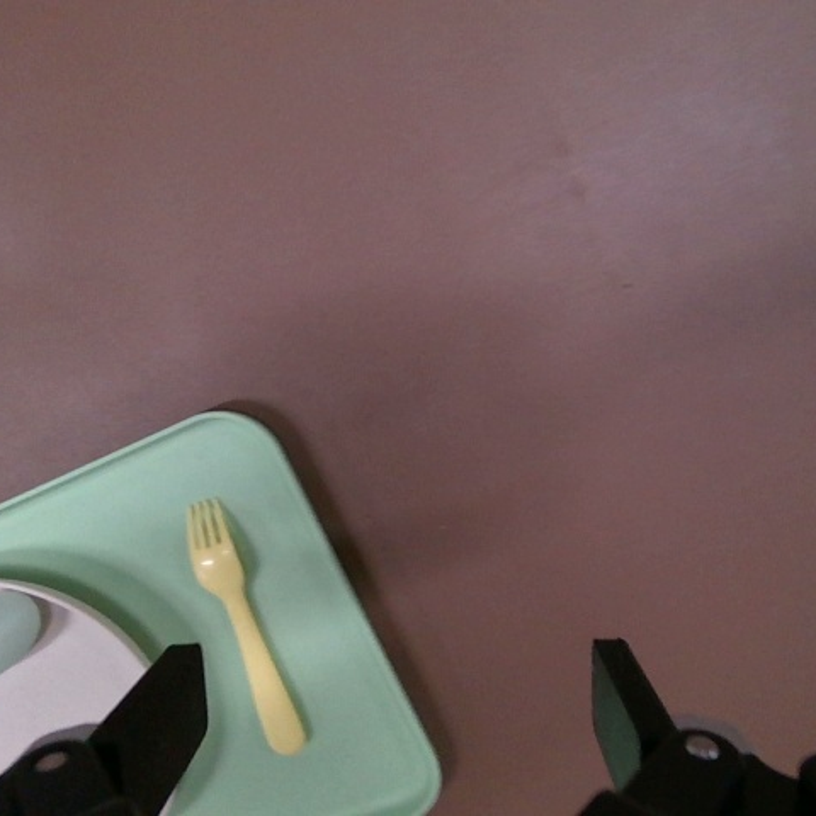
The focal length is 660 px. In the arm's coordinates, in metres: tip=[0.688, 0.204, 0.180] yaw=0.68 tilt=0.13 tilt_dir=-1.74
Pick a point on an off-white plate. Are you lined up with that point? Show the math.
Off-white plate: at (82, 667)
Spot straight below the gripper: (451, 455)
Offset right in the picture ≈ -0.214 m
Offset up in the picture ≈ -0.128 m
Picture right, in the arm's axes = (cos(yaw), sin(yaw)) = (cos(0.68), sin(0.68)) = (0.778, 0.629)
Picture up, in the arm's axes = (-sin(yaw), cos(yaw)) = (-0.629, 0.778)
Move = offset right * picture right + offset up * picture up = -0.214 * (0.778, 0.629) + (-0.128) * (-0.629, 0.778) = (-0.086, -0.234) m
New position = tip + move = (0.688, 0.204) + (-0.086, -0.234) = (0.602, -0.030) m
Length of the move = sqrt((-0.086)^2 + (-0.234)^2) = 0.249 m
Lined up (within 0.02 m)? 0.249 >= 0.02, so no
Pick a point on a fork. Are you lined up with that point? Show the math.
Fork: at (218, 568)
Spot straight below the gripper: (451, 455)
Offset right in the picture ≈ -0.126 m
Offset up in the picture ≈ -0.062 m
Picture right, in the arm's axes = (cos(yaw), sin(yaw)) = (cos(0.68), sin(0.68)) = (0.778, 0.629)
Picture up, in the arm's axes = (-sin(yaw), cos(yaw)) = (-0.629, 0.778)
Move = offset right * picture right + offset up * picture up = -0.126 * (0.778, 0.629) + (-0.062) * (-0.629, 0.778) = (-0.059, -0.127) m
New position = tip + move = (0.688, 0.204) + (-0.059, -0.127) = (0.629, 0.077) m
Length of the move = sqrt((-0.059)^2 + (-0.127)^2) = 0.140 m
Lined up (within 0.02 m)? 0.140 >= 0.02, so no
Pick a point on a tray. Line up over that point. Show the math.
Tray: at (96, 536)
Spot straight below the gripper: (451, 455)
Offset right in the picture ≈ -0.197 m
Offset up in the picture ≈ -0.048 m
Picture right, in the arm's axes = (cos(yaw), sin(yaw)) = (cos(0.68), sin(0.68)) = (0.778, 0.629)
Picture up, in the arm's axes = (-sin(yaw), cos(yaw)) = (-0.629, 0.778)
Move = offset right * picture right + offset up * picture up = -0.197 * (0.778, 0.629) + (-0.048) * (-0.629, 0.778) = (-0.123, -0.161) m
New position = tip + move = (0.688, 0.204) + (-0.123, -0.161) = (0.565, 0.043) m
Length of the move = sqrt((-0.123)^2 + (-0.161)^2) = 0.203 m
Lined up already (within 0.02 m)? 0.203 >= 0.02, so no
